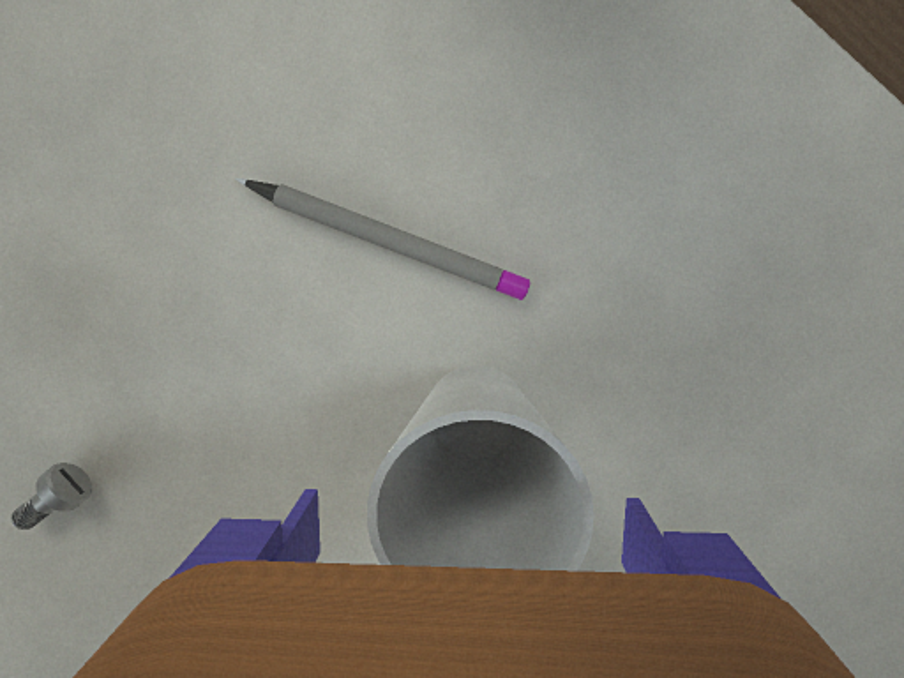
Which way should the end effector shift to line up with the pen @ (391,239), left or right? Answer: left
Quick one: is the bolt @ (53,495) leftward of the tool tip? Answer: yes
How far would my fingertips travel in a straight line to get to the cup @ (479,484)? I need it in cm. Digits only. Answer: 10
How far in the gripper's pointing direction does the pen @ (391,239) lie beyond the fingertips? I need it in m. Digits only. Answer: 0.11
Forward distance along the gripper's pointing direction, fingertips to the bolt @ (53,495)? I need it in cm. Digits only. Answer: 10
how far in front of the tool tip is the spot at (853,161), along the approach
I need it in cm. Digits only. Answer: 12
